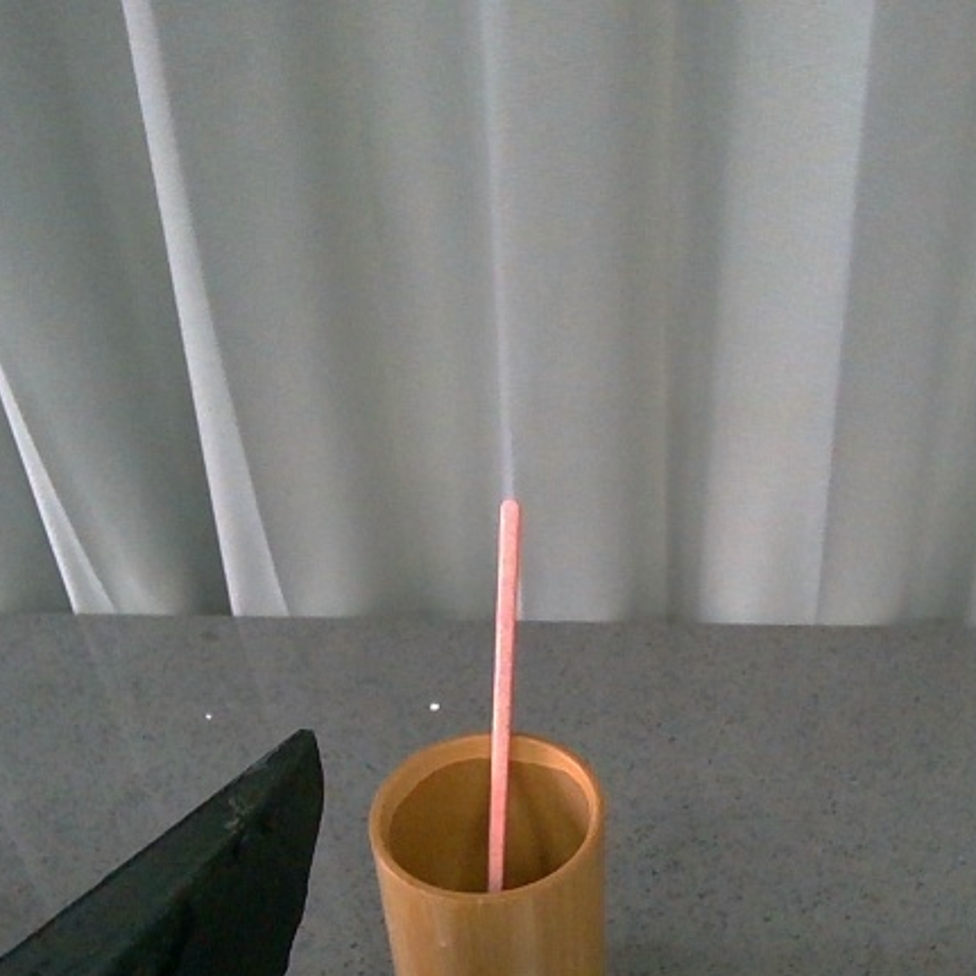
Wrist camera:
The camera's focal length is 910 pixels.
- how far to strafe and how far to raise or lower to aim at the holder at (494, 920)
Report lengths in cm.
- 4.2 centimetres to the left, 17.3 centimetres down
- If the hand keeps moving straight where it points, how far until the fingertips are level with the holder in cm?
- 11.2 centimetres
- Is the pink chopstick left or right of the robot hand?
- Left
- how much further forward from the jaw tips to the pink chopstick
Report lengths in cm.
- 19.3 centimetres
